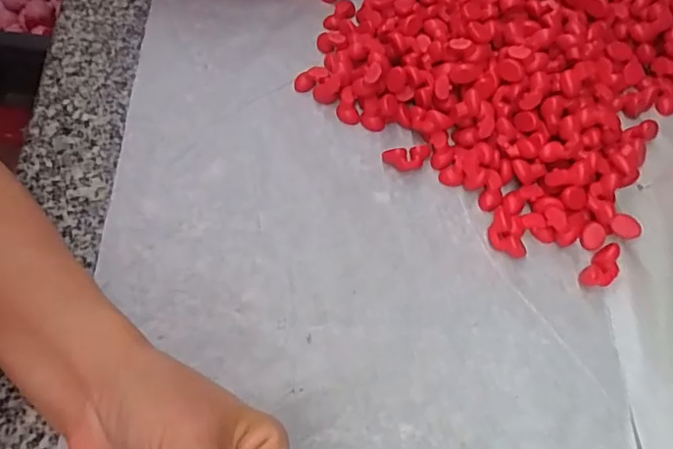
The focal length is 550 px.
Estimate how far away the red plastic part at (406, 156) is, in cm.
35.6
